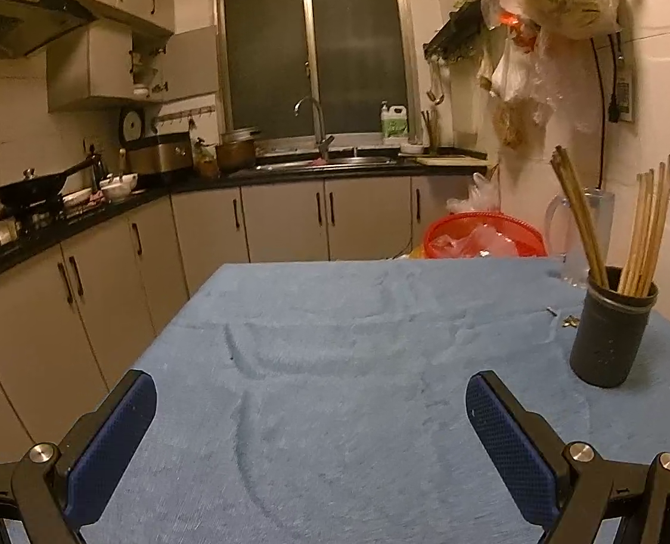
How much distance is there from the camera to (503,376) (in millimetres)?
321

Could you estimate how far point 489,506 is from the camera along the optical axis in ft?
0.627

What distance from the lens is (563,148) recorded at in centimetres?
28.9

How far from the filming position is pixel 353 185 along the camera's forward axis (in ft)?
4.903

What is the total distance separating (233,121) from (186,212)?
77.6 cm

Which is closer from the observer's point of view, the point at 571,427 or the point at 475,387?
the point at 475,387

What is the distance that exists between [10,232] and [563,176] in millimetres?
1175

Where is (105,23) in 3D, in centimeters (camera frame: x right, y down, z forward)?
(-105.5, -116.9, 116.4)

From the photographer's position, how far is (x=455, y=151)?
1.765 metres

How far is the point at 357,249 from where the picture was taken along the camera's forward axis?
1.600 meters

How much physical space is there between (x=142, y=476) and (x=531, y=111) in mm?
1192

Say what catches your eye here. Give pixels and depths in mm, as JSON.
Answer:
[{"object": "holder", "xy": [613, 335], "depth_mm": 263}]

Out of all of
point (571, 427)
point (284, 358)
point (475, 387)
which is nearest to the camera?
point (475, 387)

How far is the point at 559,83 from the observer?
0.604 meters

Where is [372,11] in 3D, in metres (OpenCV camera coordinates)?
(0.243, -1.521, 1.742)

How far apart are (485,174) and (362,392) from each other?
53.61 inches

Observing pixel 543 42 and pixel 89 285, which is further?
pixel 89 285

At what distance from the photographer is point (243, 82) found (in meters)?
1.924
